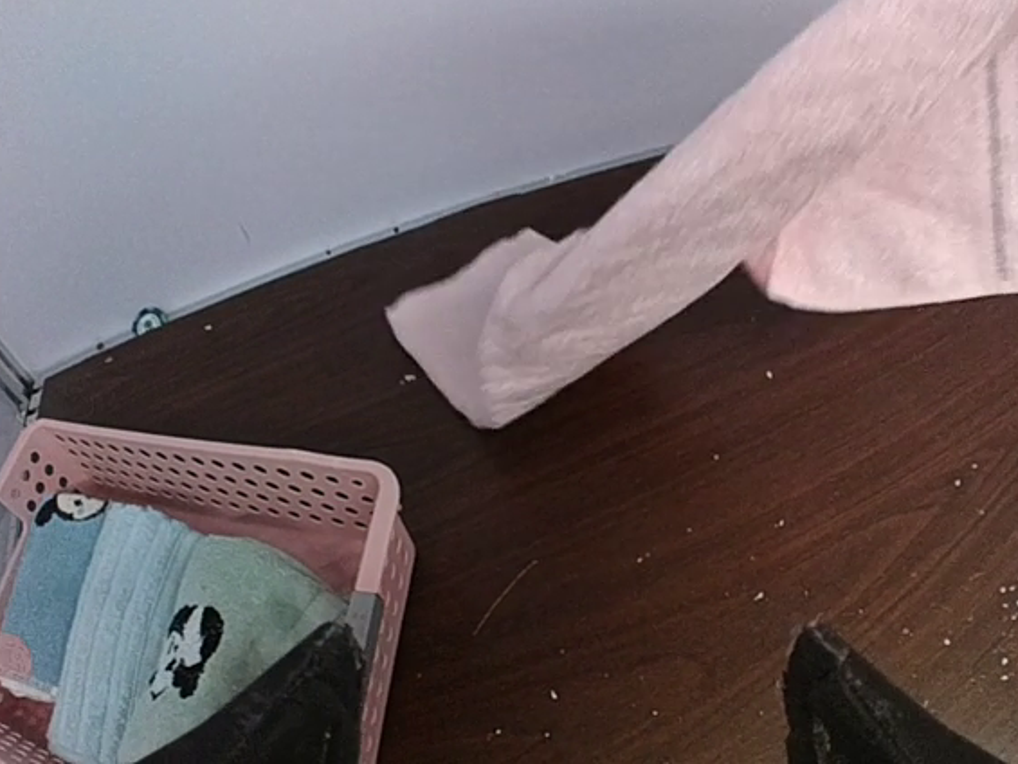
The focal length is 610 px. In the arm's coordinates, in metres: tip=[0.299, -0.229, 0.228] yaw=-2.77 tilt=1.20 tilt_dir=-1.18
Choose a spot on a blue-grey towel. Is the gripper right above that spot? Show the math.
Blue-grey towel: at (143, 552)
Going straight down, the gripper lands: below the picture
Error right in the picture ≈ -0.240 m
Error up in the picture ≈ 0.075 m
Picture right, in the arm's axes = (cos(yaw), sin(yaw)) = (cos(-2.77), sin(-2.77)) = (-0.932, -0.363)
Picture up, in the arm's axes = (-sin(yaw), cos(yaw)) = (0.363, -0.932)
Move = error right × picture right + error up × picture up = -0.240 × (-0.932, -0.363) + 0.075 × (0.363, -0.932) = (0.251, 0.017) m
New position = tip + move = (0.299, -0.229) + (0.251, 0.017) = (0.550, -0.212) m
Length of the move = √(0.251² + 0.017²) = 0.252 m
Lined up (within 0.02 m)? 0.252 ≥ 0.02, so no
